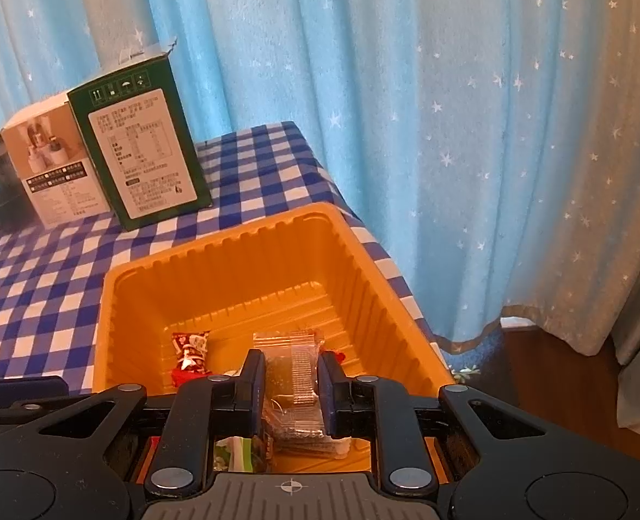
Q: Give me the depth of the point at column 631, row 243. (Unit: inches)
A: Roughly 31.0 inches.
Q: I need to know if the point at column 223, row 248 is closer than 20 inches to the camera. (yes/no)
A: Yes
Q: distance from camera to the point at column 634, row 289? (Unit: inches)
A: Approximately 35.1 inches.
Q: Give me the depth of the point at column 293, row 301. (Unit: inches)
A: 14.1 inches, roughly.
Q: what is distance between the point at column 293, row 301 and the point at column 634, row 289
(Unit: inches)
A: ~41.7 inches
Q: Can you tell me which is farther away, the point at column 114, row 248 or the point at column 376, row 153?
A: The point at column 376, row 153 is more distant.
